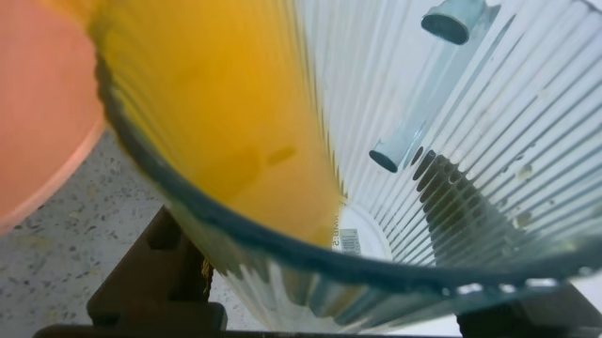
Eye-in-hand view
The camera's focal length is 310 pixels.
Work out how far the bowl near column 42, row 131 is from the camera's viewpoint. I need it in m. Number only. 0.075
How far does the point at column 46, row 287 lie from the point of view of this shot? I need it in m. Number only. 0.133
Is the point at column 167, row 238 in front of the point at column 109, row 245, as seen from the camera? Reply YES or NO. YES
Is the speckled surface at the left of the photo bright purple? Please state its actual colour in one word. Grey.
Guess how far the point at column 175, row 242 is from the lens. I need it in m. Number only. 0.081
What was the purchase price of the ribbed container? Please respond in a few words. The photo cannot show that.
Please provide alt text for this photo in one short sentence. A close view into a translucent ribbed container with a dark rim, above a speckled surface.
